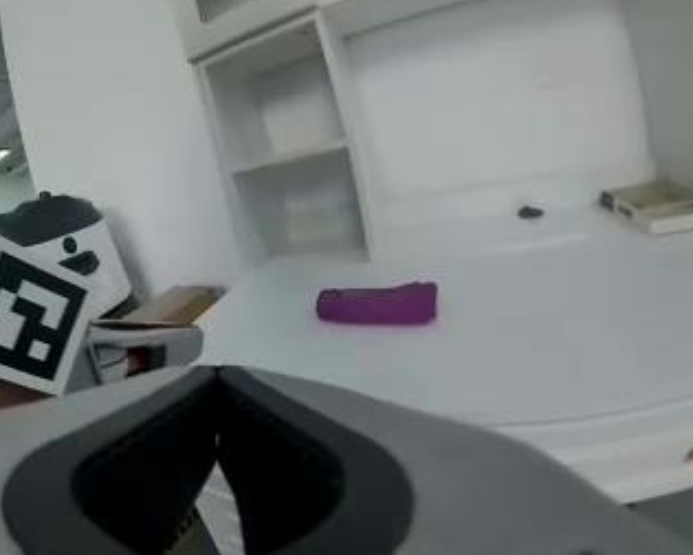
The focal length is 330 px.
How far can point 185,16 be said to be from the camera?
1.582ft

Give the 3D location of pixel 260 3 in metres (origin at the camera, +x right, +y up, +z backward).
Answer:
(-0.118, 0.486, -0.459)

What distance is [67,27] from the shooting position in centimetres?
71.7

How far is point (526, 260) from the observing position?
1.881 feet

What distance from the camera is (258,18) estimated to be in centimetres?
47.2

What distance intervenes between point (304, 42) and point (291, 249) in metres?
0.488

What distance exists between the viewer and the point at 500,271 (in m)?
0.561

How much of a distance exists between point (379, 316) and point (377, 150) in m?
0.466

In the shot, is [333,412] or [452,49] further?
[452,49]

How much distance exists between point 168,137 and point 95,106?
38.7 cm

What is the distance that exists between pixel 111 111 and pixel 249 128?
0.616 meters

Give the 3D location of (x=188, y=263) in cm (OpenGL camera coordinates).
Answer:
(-51.2, 3.3, -101.6)

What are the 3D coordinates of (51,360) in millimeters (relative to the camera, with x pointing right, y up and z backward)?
(-133, -48, -119)

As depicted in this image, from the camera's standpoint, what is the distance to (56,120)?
35.65 inches

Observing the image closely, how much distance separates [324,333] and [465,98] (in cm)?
60.3

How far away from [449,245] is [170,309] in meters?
0.696

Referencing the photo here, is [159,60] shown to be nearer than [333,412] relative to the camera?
No

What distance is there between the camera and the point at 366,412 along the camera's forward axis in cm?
9.0

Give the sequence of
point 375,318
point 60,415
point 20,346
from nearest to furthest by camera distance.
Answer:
point 60,415 → point 20,346 → point 375,318

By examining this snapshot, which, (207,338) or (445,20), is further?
(445,20)

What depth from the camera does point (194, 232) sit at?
37.91 inches

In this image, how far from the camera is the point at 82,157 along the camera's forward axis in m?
0.950

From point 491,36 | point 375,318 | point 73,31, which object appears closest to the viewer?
point 375,318
